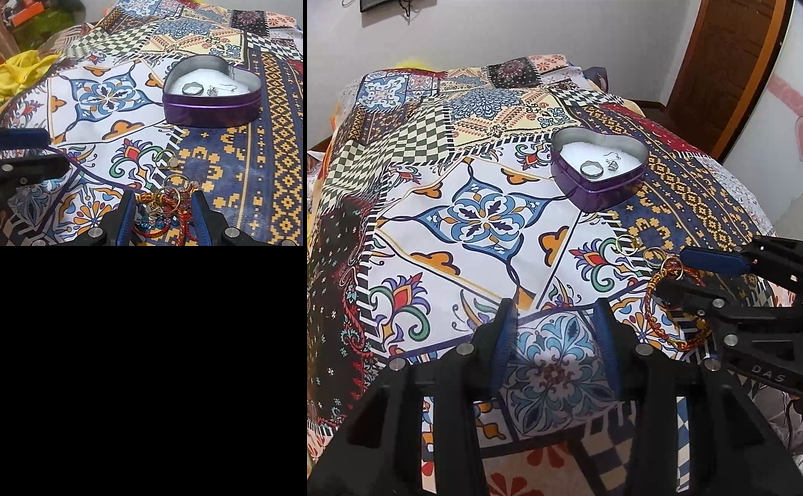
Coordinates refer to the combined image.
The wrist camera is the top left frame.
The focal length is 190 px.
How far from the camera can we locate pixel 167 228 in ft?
0.365

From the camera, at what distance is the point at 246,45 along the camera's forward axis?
0.936 ft

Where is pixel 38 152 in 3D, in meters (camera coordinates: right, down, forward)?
(-0.103, 0.023, 0.151)

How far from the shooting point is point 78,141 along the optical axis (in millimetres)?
167

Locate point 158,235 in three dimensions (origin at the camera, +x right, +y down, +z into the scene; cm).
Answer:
(0.4, 7.2, 10.9)

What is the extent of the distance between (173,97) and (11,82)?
62.3 centimetres

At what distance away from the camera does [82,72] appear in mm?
252

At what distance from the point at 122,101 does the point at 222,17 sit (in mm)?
644

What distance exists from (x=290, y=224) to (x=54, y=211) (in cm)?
17.3

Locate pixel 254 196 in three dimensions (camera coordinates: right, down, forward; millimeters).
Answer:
(74, 51, 116)

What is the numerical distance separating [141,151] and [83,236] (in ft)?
0.343

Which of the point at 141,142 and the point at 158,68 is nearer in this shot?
the point at 141,142

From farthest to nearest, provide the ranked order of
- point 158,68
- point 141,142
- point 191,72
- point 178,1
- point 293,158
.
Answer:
point 178,1
point 158,68
point 191,72
point 141,142
point 293,158

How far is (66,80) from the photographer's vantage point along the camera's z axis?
0.235 metres

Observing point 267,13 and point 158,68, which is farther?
point 267,13

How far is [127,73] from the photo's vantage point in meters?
0.270

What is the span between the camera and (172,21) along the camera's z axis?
0.368 metres

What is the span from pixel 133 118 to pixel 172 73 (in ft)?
0.211

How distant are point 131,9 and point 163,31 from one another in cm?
32.2

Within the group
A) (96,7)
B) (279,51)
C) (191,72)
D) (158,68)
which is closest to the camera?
(191,72)

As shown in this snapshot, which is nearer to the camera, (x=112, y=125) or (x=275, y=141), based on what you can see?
(x=275, y=141)

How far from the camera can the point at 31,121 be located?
0.588 feet

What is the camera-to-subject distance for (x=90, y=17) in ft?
5.076
